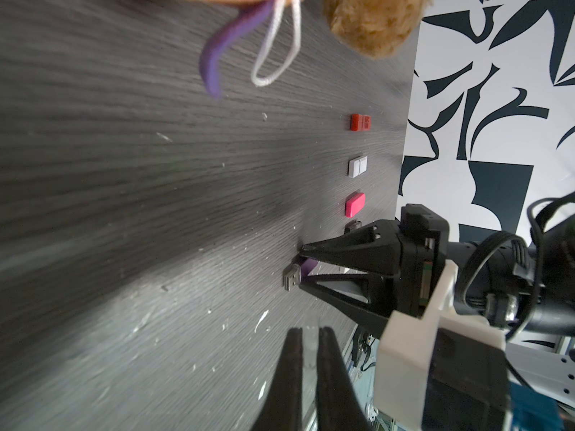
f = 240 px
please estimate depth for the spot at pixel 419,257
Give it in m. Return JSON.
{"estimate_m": 0.158}
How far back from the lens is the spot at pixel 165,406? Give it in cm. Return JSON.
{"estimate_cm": 11.6}
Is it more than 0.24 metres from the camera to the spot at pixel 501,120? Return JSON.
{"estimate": true}
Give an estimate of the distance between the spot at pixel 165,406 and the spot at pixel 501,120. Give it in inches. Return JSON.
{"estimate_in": 31.0}
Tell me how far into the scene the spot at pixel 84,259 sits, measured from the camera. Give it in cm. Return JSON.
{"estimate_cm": 8.0}
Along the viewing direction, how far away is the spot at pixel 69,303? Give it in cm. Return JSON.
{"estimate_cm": 7.9}
